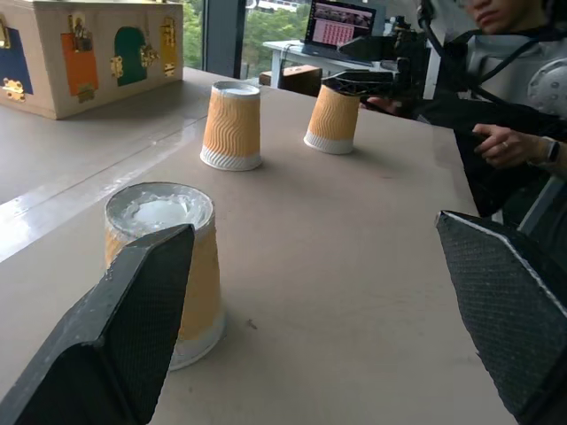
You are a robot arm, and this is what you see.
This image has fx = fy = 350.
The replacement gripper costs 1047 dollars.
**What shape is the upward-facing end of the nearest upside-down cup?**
Circular

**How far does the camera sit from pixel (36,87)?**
around 42.1cm

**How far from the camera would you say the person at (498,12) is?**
around 75.3cm

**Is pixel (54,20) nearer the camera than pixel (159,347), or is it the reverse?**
pixel (159,347)

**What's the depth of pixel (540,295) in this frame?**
around 6.2cm

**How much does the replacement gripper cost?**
The replacement gripper costs 1047 dollars.

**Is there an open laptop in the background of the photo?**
Yes, there is.

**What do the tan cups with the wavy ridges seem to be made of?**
They seem to be made of paper or cardboard.

